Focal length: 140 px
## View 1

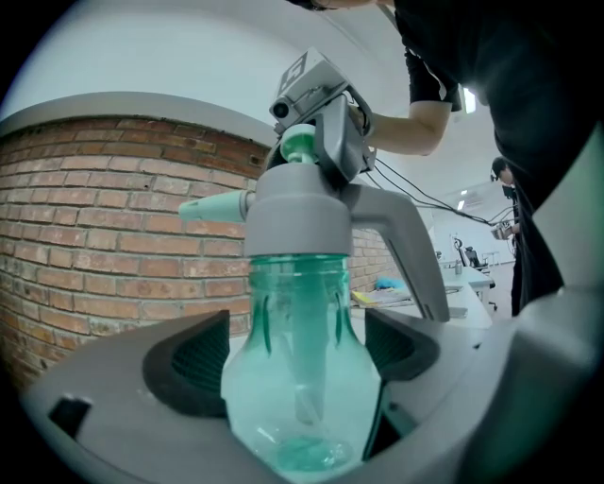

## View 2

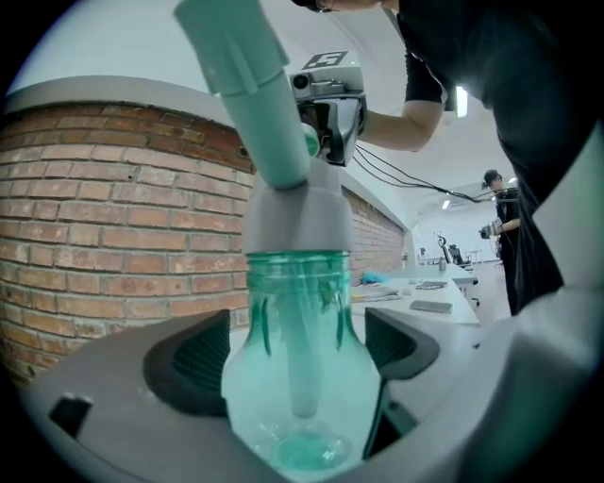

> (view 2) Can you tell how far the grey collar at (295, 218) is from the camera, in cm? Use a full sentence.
The camera sees the grey collar at (295, 218) at a depth of 5.6 centimeters.
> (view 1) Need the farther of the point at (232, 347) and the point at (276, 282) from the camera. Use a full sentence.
Ranking the point at (232, 347) and the point at (276, 282) by depth, the farther comes out as the point at (232, 347).
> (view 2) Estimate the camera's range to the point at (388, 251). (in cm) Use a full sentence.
The picture puts the point at (388, 251) at a depth of 159.1 centimeters.
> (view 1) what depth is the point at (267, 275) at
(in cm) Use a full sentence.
The z-distance from the camera to the point at (267, 275) is 7.4 centimeters.
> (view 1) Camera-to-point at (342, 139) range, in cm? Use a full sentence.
From the look of it, the point at (342, 139) is 6.7 centimeters from the camera.
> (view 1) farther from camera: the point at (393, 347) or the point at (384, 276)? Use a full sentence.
Depth comparison of the point at (393, 347) and the point at (384, 276): the farther is the point at (384, 276).
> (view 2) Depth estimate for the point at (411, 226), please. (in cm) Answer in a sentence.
The camera's distance to the point at (411, 226) comes out to 265.7 centimeters.
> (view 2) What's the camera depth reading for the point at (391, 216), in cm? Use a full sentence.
The range from the camera to the point at (391, 216) is 157.6 centimeters.
